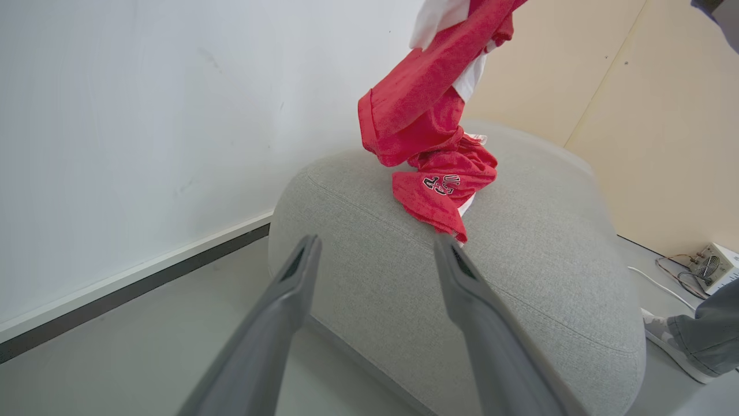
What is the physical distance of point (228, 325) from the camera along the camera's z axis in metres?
0.55

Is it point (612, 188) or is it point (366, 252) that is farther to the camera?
point (612, 188)

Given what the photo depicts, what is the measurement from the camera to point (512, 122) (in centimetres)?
138.3

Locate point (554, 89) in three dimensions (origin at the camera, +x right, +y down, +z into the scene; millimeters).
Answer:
(840, -600, 1263)

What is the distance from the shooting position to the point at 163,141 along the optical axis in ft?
1.51

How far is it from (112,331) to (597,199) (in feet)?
3.23

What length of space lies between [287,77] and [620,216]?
1619 millimetres

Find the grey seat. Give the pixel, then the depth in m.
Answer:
[519,260], 0.348 m

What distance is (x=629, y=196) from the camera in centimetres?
130.0

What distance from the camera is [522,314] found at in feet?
1.03

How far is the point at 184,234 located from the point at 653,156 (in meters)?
1.78

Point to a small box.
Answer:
[713, 266]

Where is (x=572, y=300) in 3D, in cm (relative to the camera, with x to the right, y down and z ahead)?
(23.4, 9.4, 32.2)

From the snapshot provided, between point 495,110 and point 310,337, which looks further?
point 495,110

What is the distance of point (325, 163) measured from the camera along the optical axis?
0.47m

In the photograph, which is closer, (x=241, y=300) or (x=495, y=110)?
(x=241, y=300)

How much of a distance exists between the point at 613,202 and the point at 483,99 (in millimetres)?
797

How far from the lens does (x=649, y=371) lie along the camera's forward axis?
0.71 metres

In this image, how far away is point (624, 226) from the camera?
1.36 m
